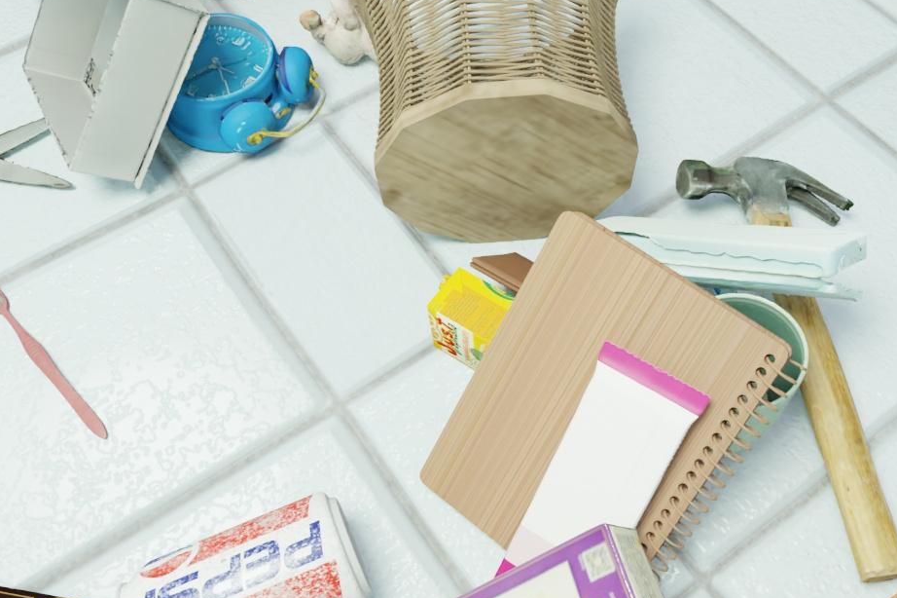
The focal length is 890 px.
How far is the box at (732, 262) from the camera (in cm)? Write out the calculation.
Edges: (598, 221), (867, 243)
Physical size ≈ 18.5 cm
Size in the image = √((867 − 598)² + (243 − 221)²) = 270 px
Depth = focal length × physical size ÷ size in the image = 890 × 18.5 ÷ 270 = 61.0 cm
